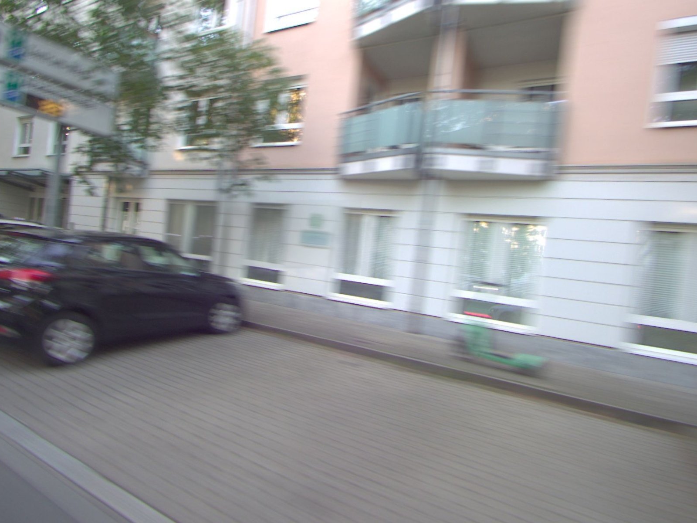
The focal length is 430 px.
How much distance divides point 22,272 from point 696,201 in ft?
29.1

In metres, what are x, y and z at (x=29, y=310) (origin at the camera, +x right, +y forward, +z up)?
(-3.24, 4.24, -0.48)

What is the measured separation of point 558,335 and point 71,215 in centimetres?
1593

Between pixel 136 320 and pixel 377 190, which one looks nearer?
pixel 136 320

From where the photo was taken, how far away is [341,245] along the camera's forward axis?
9.80 metres

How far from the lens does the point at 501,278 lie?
8.05 metres

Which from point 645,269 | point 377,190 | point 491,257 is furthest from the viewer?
point 377,190

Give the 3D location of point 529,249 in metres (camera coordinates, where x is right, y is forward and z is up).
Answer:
(3.28, 7.92, 0.20)

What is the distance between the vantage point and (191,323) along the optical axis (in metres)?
6.21

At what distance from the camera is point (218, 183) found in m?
11.4

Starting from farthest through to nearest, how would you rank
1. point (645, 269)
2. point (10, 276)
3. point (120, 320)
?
point (645, 269), point (120, 320), point (10, 276)

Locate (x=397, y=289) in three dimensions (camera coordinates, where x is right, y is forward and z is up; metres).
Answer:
(0.99, 8.85, -0.56)

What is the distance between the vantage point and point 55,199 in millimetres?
18434

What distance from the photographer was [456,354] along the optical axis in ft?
20.9

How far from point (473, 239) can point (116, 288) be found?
622 centimetres

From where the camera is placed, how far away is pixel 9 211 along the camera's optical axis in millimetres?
18978

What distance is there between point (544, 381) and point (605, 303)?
2.23 meters

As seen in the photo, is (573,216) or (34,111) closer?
(34,111)

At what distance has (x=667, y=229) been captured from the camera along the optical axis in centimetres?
690

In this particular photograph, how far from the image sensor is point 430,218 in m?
8.55

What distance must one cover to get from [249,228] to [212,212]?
4.33ft

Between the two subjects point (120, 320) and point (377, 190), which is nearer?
point (120, 320)

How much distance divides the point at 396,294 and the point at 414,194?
2.00m
